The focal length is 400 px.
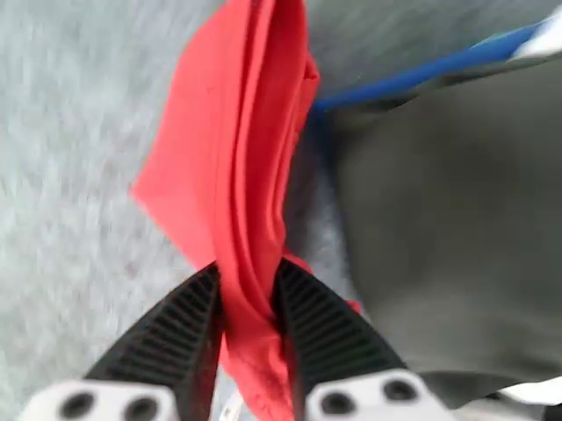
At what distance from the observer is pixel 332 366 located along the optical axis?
3.32 inches

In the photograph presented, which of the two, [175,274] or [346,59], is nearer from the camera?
[346,59]

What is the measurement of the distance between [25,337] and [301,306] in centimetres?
33.1

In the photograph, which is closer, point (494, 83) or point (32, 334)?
point (494, 83)

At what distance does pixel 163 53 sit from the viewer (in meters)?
0.24

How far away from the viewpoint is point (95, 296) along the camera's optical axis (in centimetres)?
30.8

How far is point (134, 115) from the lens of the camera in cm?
25.8

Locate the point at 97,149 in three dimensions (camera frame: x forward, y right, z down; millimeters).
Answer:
(271, -120, -37)

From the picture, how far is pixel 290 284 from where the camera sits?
4.43 inches

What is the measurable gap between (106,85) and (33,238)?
0.446ft

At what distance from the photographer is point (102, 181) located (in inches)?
10.92

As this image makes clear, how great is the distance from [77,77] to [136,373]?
0.23 meters

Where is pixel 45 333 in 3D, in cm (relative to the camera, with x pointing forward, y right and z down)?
(33.1, -19.1, 10.7)

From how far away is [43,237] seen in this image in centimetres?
30.3

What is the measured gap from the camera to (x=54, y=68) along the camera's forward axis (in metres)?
0.26

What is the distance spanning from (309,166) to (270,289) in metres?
0.14

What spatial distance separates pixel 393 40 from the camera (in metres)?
0.22

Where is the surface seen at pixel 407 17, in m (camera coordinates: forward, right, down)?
(0.212, 0.070, -0.099)

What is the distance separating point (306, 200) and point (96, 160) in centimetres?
14.7

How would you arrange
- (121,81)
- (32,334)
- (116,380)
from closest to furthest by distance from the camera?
1. (116,380)
2. (121,81)
3. (32,334)

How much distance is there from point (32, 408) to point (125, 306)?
248 millimetres

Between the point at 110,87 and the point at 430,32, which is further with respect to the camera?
the point at 110,87

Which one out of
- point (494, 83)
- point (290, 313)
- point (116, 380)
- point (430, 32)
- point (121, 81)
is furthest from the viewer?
point (121, 81)
